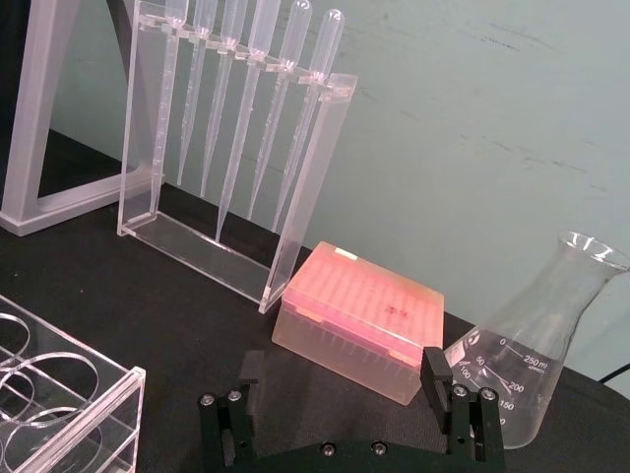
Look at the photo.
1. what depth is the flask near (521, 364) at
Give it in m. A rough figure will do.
It's about 0.25 meters away.
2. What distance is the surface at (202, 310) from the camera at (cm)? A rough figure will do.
30 centimeters or so.
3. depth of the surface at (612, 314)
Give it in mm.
Maybe 604 millimeters.
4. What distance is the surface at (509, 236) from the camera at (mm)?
That's 618 millimeters.
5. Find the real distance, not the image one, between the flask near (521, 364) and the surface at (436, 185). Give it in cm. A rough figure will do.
Straight line: 42 centimeters.
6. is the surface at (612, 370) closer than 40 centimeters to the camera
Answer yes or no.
no
